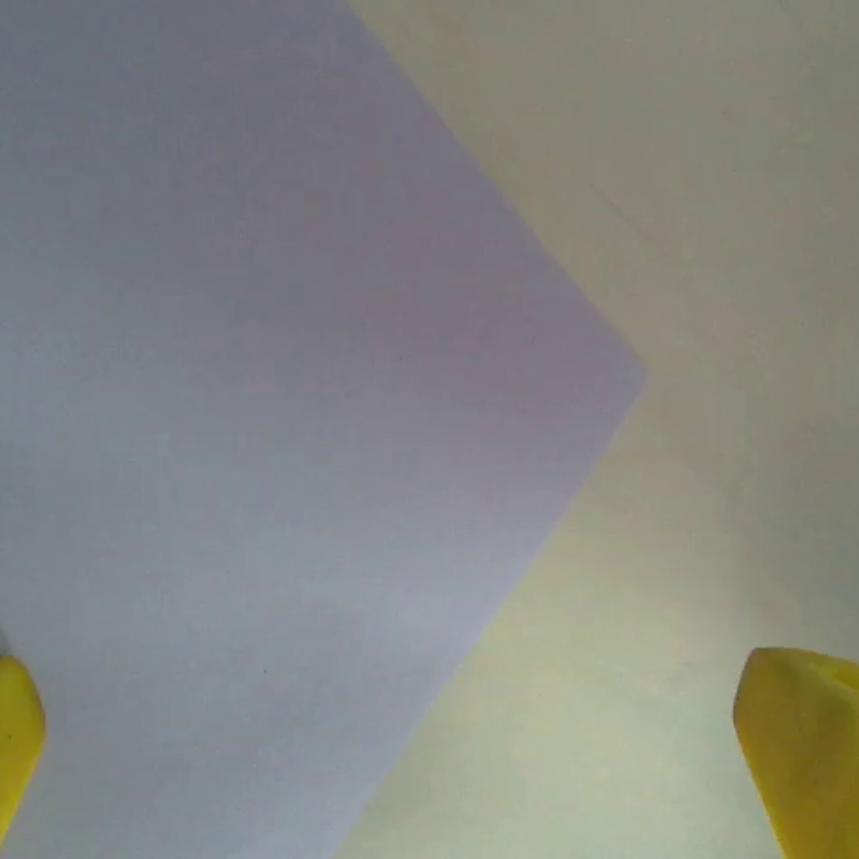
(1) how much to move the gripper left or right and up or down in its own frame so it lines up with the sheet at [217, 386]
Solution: 2.0 centimetres left, 3.6 centimetres up.
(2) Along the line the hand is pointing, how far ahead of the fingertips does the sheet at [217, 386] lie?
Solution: 1.6 centimetres.
